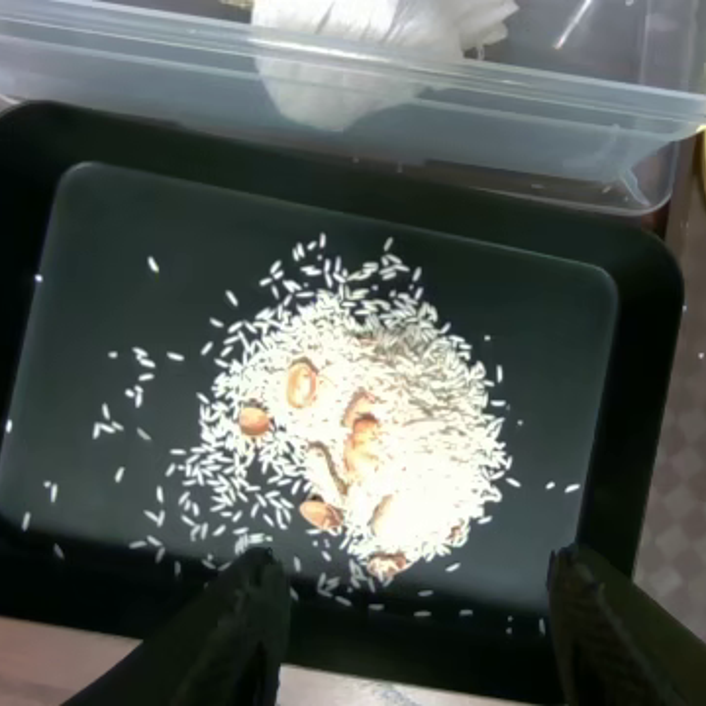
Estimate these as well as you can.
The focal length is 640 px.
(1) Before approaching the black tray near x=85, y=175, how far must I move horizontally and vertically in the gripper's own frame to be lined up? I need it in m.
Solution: left 0.137m / up 0.022m
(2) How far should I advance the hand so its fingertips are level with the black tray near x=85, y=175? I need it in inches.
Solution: 8.0in
